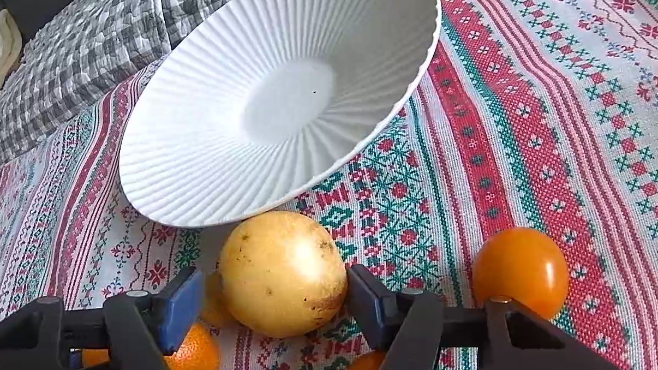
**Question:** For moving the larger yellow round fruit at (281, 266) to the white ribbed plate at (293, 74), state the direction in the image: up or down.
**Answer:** Up.

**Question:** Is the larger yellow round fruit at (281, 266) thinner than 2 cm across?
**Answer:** No.

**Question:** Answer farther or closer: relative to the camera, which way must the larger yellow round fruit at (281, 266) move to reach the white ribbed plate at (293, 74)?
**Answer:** Farther.

